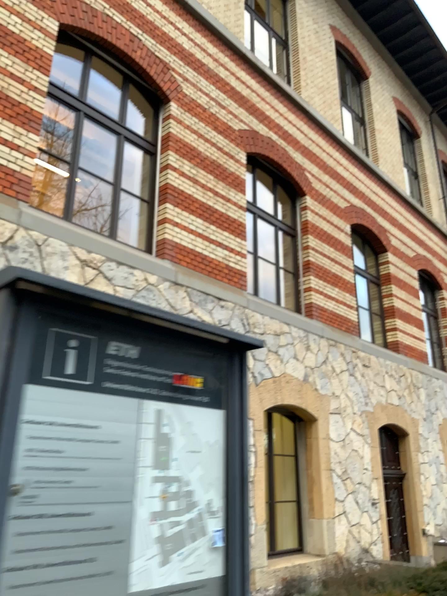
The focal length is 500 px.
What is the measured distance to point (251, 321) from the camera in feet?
7.34

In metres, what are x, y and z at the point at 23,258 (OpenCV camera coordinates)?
(-1.82, -0.30, 4.56)

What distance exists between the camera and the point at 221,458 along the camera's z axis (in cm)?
194

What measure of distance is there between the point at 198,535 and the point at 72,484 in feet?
1.82

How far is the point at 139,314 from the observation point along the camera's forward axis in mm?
1736

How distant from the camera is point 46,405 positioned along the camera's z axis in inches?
57.8

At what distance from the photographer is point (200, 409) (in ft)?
6.33

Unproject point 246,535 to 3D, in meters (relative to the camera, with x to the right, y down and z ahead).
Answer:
(0.09, 0.92, 1.88)

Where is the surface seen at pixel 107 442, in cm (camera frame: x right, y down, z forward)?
(-37, 48, 159)

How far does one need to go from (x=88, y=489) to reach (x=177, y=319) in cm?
64

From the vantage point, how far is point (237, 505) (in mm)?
1900

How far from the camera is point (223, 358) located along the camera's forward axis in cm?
208

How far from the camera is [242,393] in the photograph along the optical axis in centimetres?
207

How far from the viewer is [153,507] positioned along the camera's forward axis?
1658 millimetres

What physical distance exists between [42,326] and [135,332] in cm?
37
